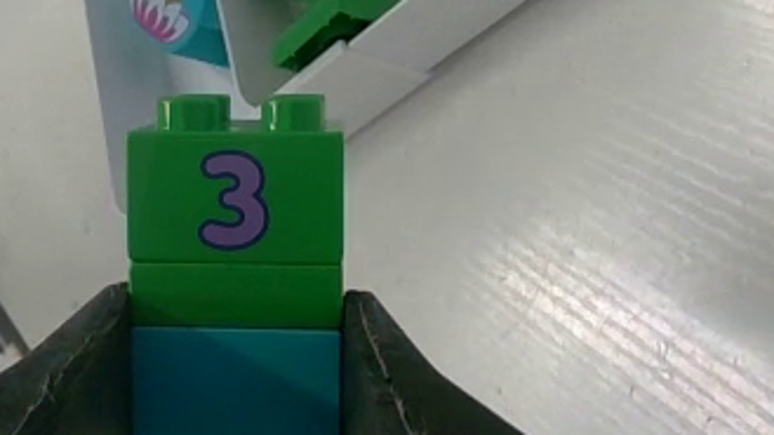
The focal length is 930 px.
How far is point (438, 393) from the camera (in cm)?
9.8
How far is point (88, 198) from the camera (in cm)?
47.7
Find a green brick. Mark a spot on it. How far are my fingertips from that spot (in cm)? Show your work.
Where the fingertips would meet: pixel (239, 307), depth ≈ 14.9 cm
Green brick: pixel (292, 297), depth ≈ 13.5 cm
Forward = object depth - fingertip depth = 13.5 - 14.9 = -1.4 cm
Right of the fingertips ≈ 0.8 cm
Down from the fingertips ≈ -0.3 cm
Total distance = √(forward² + right² + down²) = √((-1.4)² + 0.8² + (-0.3)²) = 1.6 cm
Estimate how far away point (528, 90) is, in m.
0.276
